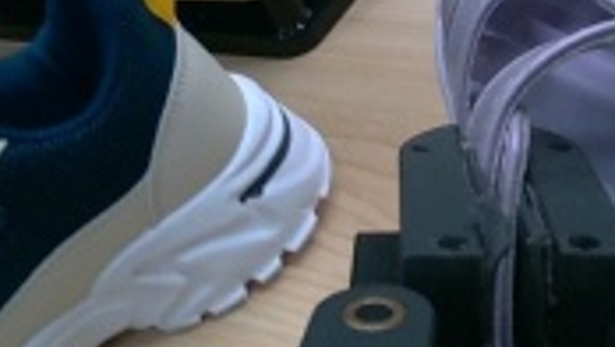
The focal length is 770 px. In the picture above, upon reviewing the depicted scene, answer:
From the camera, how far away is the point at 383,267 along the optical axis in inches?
3.51

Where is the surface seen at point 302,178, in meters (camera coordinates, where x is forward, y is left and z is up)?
(0.254, 0.001, -0.002)

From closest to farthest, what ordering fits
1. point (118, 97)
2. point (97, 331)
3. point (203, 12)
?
1. point (118, 97)
2. point (97, 331)
3. point (203, 12)

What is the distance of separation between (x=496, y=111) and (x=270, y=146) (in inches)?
5.78

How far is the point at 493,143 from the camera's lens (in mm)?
102

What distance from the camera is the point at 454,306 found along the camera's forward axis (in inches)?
3.05

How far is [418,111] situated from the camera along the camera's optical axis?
294 mm

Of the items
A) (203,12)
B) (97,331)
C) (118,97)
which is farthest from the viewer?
(203,12)

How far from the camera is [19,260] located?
21.5 centimetres

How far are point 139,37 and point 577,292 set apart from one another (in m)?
0.170

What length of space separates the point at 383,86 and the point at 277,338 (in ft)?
0.400

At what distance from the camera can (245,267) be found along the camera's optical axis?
9.78 inches

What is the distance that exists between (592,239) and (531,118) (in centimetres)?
5.0

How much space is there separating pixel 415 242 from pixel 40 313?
17.3cm

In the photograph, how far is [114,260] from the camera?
232 mm

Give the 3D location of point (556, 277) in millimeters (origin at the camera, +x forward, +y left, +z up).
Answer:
(75, -25, -10)

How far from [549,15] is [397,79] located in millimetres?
192

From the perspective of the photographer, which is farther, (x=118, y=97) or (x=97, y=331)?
(x=97, y=331)

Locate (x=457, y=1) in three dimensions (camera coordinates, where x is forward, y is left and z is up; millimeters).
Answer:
(146, -29, 33)

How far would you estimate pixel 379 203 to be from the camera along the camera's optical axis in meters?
0.264

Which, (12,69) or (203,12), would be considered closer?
(12,69)

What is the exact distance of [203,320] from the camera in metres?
0.255
